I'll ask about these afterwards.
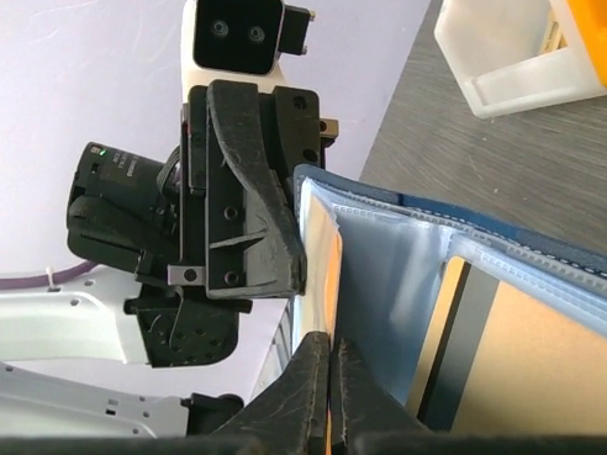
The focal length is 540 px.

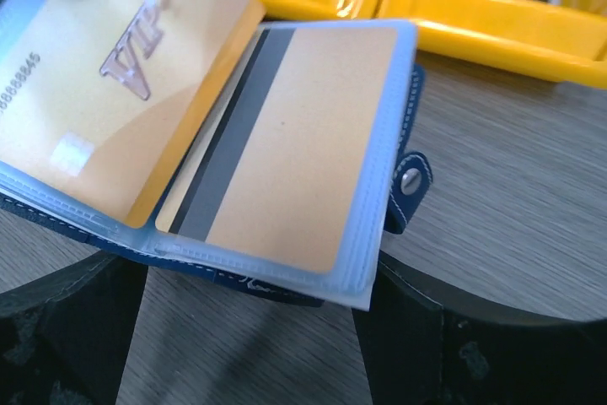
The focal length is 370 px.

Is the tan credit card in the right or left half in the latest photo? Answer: Left.
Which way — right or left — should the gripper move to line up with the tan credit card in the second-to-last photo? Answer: Right.
